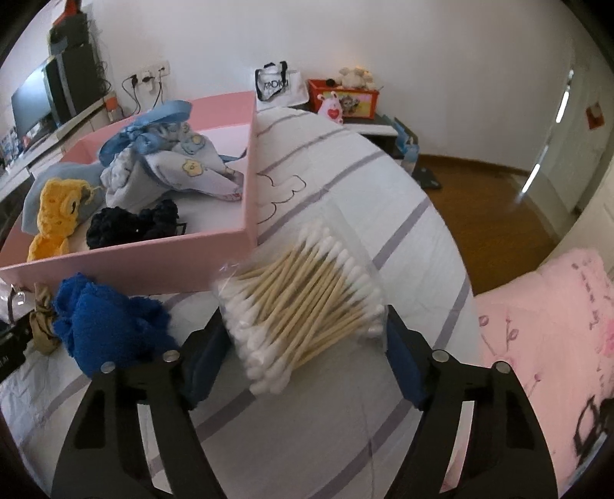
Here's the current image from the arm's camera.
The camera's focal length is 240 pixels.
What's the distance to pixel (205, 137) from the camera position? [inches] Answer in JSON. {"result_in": 6.7}
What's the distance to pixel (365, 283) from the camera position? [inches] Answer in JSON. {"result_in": 4.4}
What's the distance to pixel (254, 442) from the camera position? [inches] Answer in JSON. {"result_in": 3.4}
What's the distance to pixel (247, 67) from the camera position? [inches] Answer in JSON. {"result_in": 40.7}
